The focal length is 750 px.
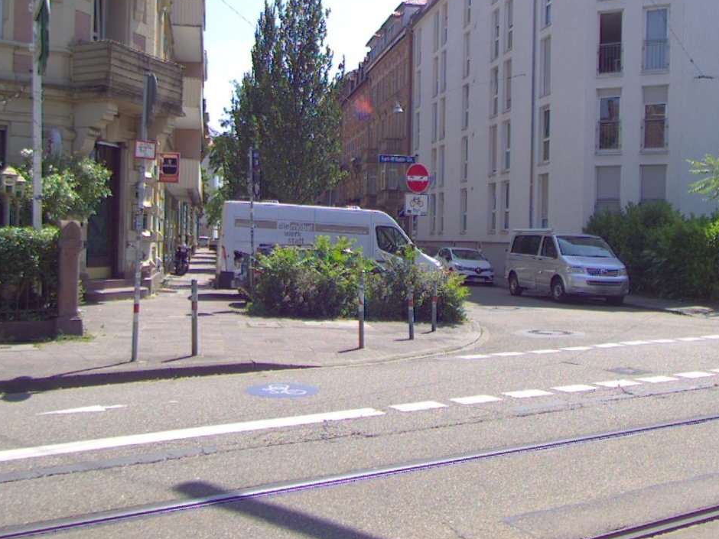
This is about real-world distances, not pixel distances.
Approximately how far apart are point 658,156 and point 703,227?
637cm

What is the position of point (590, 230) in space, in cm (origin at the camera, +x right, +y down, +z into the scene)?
(810, -133, 2698)

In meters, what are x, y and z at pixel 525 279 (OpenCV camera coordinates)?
(4.91, 0.28, 22.73)

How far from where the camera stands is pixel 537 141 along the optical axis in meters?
31.5

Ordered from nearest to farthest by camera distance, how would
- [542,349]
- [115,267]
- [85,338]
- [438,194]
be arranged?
1. [85,338]
2. [542,349]
3. [115,267]
4. [438,194]

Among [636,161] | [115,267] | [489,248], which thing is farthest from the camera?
[489,248]

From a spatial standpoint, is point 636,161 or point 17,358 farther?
point 636,161

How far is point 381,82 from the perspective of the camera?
59.2 metres

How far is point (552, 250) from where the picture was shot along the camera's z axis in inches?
837

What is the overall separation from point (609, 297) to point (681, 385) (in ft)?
45.9

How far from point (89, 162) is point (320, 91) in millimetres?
12883

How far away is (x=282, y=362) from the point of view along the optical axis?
862 cm

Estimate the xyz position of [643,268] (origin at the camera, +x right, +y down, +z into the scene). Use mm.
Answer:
(8700, -41, 23673)

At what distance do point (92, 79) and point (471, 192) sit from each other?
26.2 meters

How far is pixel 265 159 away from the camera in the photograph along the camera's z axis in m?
25.6

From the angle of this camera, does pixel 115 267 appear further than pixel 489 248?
No

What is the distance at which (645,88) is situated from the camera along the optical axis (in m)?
27.0

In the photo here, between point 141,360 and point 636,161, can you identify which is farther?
point 636,161

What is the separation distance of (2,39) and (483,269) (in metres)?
20.0

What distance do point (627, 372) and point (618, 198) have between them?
19994mm

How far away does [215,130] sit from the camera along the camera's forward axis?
2223 inches

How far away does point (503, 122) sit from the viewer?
35.4 m

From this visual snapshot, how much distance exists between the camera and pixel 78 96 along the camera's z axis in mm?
15435
